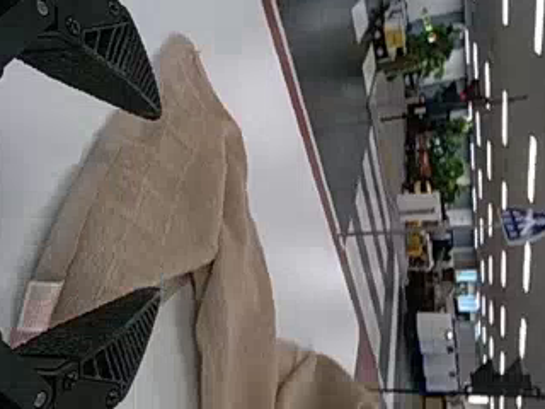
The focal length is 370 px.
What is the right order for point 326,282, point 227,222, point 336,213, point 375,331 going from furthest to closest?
point 375,331 > point 336,213 > point 326,282 > point 227,222

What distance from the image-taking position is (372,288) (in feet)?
16.740

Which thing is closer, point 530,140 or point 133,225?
point 133,225

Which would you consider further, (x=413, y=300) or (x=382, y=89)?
(x=413, y=300)

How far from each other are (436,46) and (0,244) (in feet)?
30.812

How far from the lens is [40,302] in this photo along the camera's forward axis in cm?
21.2

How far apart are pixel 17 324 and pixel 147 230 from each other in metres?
0.089

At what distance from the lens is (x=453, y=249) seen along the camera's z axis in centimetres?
1050.6

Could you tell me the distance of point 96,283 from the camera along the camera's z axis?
0.749 ft

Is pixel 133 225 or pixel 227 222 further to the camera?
pixel 227 222

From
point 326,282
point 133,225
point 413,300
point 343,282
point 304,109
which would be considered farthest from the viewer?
point 413,300

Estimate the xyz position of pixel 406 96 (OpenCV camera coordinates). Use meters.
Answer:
(3.533, -2.853, 9.429)

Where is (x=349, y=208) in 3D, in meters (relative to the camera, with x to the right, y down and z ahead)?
(0.928, 0.051, 4.331)

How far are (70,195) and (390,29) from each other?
8.863 metres

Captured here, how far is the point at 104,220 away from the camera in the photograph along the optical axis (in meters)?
0.245

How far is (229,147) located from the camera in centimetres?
39.0

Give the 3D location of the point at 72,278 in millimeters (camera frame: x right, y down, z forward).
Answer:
(-116, 43, 225)

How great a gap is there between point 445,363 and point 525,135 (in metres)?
4.857

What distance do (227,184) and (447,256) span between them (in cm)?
1104.1

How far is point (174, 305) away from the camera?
0.326m

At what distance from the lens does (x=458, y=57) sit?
31.771ft

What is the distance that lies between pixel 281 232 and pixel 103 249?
0.336 metres

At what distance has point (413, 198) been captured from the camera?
7607mm
